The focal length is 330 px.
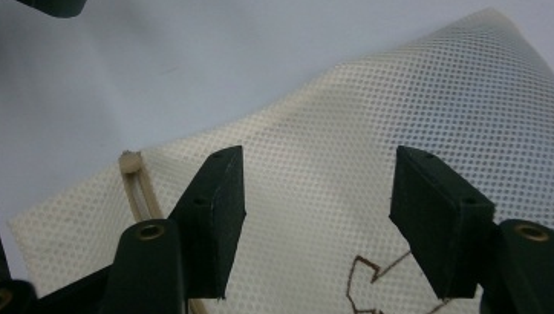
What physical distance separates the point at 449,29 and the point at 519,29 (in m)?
0.11

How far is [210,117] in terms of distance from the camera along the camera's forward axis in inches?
8.66

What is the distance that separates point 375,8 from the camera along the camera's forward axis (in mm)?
276

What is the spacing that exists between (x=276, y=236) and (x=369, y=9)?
20.5cm

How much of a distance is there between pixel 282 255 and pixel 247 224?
0.03 meters

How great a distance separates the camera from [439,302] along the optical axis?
0.18 m

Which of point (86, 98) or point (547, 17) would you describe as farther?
point (547, 17)

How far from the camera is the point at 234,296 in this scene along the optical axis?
175 millimetres

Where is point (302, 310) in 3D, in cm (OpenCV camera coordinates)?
(1.4, 8.1, 17.6)

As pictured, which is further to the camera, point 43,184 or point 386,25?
point 386,25

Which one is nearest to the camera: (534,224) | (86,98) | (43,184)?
(534,224)

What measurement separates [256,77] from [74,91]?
11.8 cm

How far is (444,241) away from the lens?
0.242 ft

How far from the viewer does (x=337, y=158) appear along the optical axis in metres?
0.21

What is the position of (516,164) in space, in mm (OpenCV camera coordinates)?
(141, 5, 189)

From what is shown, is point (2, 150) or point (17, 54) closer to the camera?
point (2, 150)

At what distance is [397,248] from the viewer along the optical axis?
0.621 feet

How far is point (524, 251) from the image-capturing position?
0.197 ft

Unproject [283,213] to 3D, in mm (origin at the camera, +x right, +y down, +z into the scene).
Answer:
(4, 33, 196)

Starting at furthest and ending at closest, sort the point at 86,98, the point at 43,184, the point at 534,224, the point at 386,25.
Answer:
the point at 386,25
the point at 86,98
the point at 43,184
the point at 534,224

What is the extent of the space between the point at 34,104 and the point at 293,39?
0.18m

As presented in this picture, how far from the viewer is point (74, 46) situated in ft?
0.76

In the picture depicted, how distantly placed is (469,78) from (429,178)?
0.16 meters
